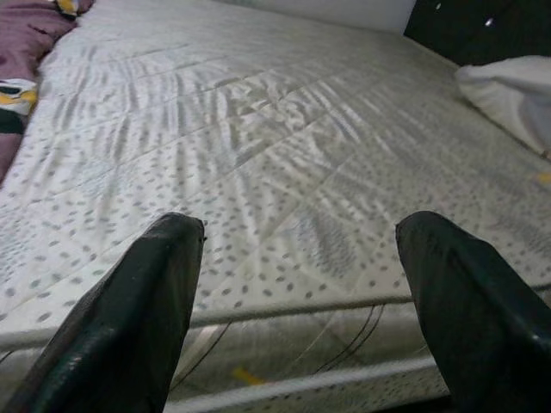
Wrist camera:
The spot at pixel x=232, y=138 is more remote from the camera than the spot at pixel x=516, y=261 by nine centimetres.
From the viewpoint of this photo, the spot at pixel x=508, y=166 is sixty-five centimetres away.
In camera coordinates, the spot at pixel x=46, y=303 has a depth of twenty-six centimetres.
The additional distance from the camera to the spot at pixel x=277, y=136, beyond the spot at pixel x=13, y=160, is seventeen centimetres.
The direct distance between the spot at pixel x=508, y=166 and the spot at pixel x=516, y=261 works out to thirty-one centimetres.
As far as I can tell, the spot at pixel x=157, y=121 is fifty centimetres from the camera.
